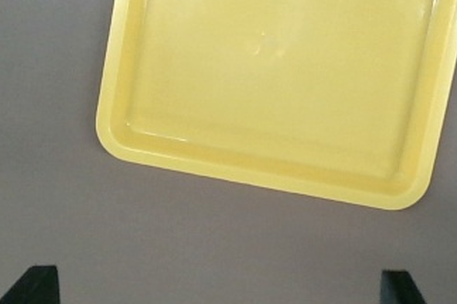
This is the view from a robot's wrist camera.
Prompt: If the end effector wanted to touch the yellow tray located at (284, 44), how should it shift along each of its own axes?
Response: right: 37 millimetres; up: 53 millimetres; forward: 399 millimetres

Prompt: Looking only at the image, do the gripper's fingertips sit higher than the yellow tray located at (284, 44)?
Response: no

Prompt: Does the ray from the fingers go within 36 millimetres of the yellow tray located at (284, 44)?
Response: no

